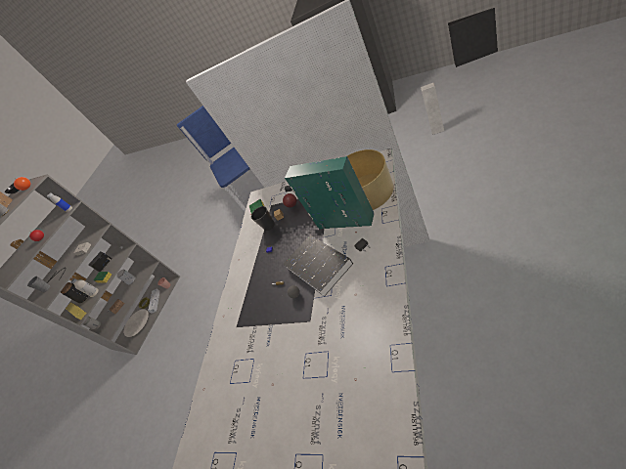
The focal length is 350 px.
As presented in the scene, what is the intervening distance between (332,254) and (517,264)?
110.1cm

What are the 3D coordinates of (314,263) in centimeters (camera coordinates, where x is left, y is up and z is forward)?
(-0.5, -9.3, 111.6)

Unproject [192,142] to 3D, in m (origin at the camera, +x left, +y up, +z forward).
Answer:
(0.912, 0.698, 2.625)

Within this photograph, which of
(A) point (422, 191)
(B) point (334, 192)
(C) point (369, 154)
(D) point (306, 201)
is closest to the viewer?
(B) point (334, 192)

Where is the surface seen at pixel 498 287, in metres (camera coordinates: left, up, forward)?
(-0.884, -0.254, 1.657)

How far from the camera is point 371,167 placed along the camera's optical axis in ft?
4.22

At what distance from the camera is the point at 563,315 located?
146.8 cm

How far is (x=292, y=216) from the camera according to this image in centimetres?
136.2

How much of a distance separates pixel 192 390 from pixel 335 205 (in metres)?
1.60

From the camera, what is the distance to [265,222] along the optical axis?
1334 mm

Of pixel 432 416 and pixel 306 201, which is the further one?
pixel 432 416

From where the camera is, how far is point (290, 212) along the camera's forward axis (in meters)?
1.38

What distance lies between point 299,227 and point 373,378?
0.63 metres

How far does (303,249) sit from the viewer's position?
1176 mm

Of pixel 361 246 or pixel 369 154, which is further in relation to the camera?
pixel 369 154

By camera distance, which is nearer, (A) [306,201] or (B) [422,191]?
(A) [306,201]

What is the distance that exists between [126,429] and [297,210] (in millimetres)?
1811

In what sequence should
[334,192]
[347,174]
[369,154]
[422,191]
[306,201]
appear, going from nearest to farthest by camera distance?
[347,174]
[334,192]
[306,201]
[369,154]
[422,191]

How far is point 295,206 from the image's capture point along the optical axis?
1392 mm

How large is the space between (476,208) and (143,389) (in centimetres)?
234.5

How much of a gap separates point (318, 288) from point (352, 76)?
80.4 centimetres

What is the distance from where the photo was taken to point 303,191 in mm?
1107

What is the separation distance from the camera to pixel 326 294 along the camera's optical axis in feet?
3.47
